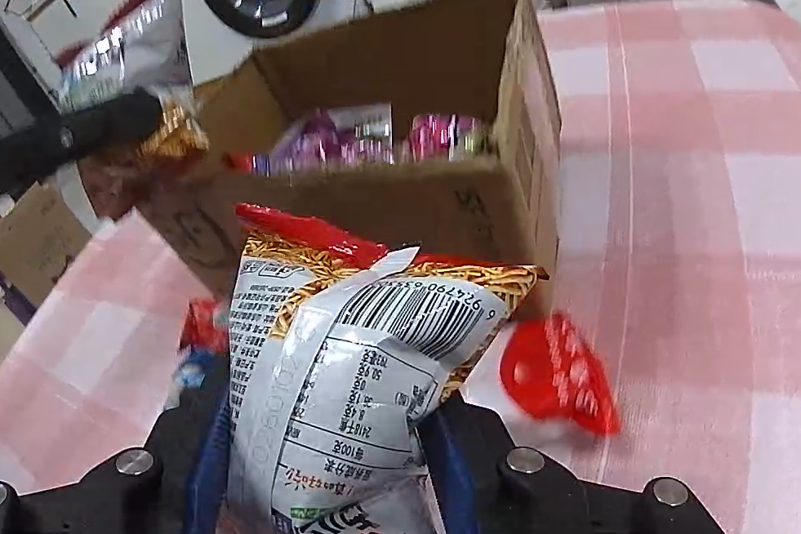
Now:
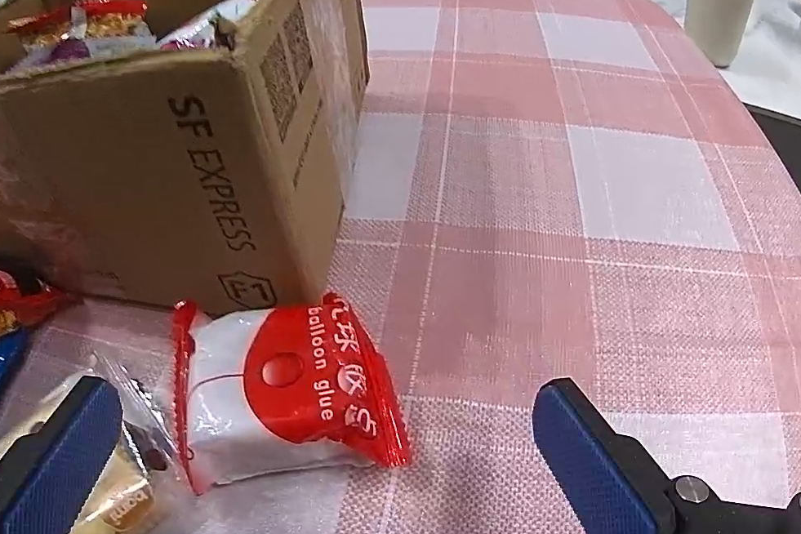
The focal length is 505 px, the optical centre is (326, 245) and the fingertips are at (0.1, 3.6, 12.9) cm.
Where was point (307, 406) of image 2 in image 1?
[549, 395]
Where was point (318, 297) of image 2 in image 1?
[549, 314]
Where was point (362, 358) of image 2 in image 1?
[585, 358]
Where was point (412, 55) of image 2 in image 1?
[592, 97]
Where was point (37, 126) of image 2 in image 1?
[330, 208]
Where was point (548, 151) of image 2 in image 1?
[712, 177]
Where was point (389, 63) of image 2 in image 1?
[575, 107]
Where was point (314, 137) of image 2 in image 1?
[542, 195]
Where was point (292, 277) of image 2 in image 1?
[531, 302]
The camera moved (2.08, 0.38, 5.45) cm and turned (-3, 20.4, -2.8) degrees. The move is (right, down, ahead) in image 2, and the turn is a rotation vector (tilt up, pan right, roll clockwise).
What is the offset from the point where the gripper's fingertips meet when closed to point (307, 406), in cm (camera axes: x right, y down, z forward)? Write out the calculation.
In image 1: (549, 395)
Lens distortion: too large to triangulate
Estimated depth: about 13.2 cm
Right of the camera: about -0.5 cm
Down from the camera: about 4.4 cm
From the fingertips = (right, down, depth) - fingertips = (-0.5, 4.4, 13.2) - (0.1, 3.6, 12.9) = (-0.6, 0.8, 0.3) cm
Is that point where the fingertips would close? yes
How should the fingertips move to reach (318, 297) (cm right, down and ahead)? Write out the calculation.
In image 1: (549, 314)
Lens distortion: too large to triangulate
Estimated depth: about 16.5 cm
Right of the camera = (x - centre x) * depth / focal length = (318 - 326) * 16.5 / 505 = -0.3 cm
Down from the camera = (y - centre y) * depth / focal length = (297 - 245) * 16.5 / 505 = 1.7 cm
From the fingertips = (right, down, depth) - fingertips = (-0.3, 1.7, 16.5) - (0.1, 3.6, 12.9) = (-0.4, -1.9, 3.6) cm
Is that point where the fingertips would close? no
